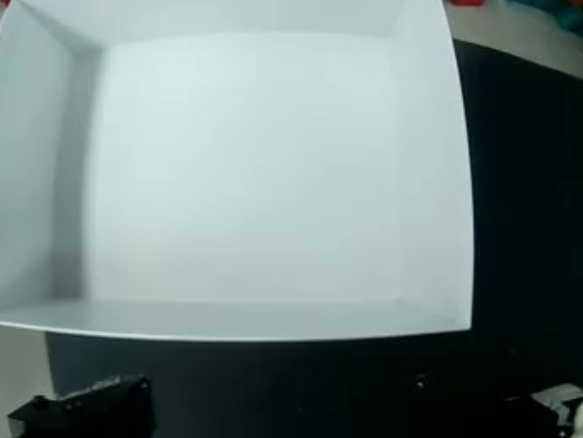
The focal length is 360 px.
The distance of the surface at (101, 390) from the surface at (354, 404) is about 31.5 cm.
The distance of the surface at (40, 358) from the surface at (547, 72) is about 143.5 cm.
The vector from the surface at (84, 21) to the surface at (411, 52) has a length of 33.4 cm.
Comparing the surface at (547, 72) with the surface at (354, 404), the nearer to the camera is the surface at (354, 404).
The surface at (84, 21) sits 30.0 cm from the camera.
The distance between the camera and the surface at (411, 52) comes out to 30.2 cm.
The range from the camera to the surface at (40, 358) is 89.9 cm.
